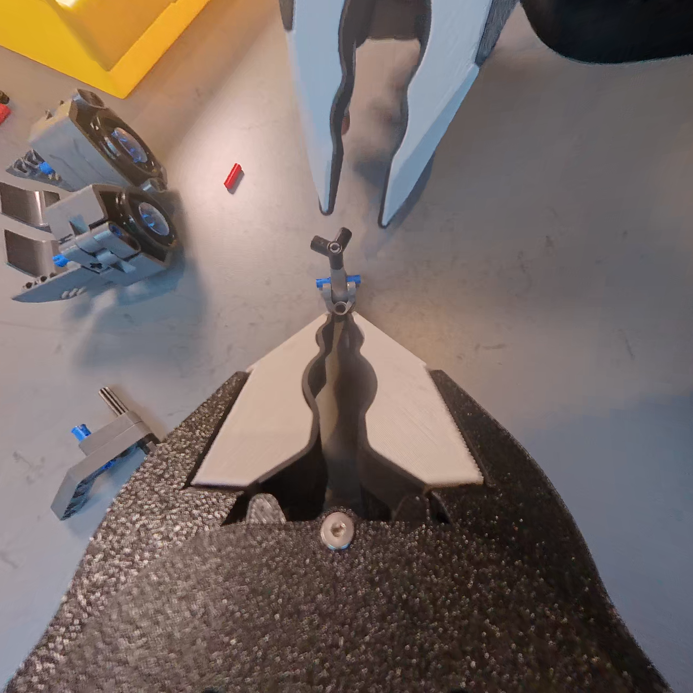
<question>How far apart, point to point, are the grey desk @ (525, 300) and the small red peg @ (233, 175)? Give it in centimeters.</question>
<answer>Somewhere around 18.0 cm.</answer>
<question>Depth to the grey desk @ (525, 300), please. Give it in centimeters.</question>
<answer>That's 15.6 cm.</answer>
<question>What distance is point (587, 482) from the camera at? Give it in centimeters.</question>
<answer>Approximately 13.5 cm.</answer>
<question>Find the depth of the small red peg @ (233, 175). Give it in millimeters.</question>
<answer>Somewhere near 171 mm.</answer>
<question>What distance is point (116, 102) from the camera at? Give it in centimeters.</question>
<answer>Around 19.0 cm.</answer>
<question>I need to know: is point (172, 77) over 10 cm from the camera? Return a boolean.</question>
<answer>true</answer>
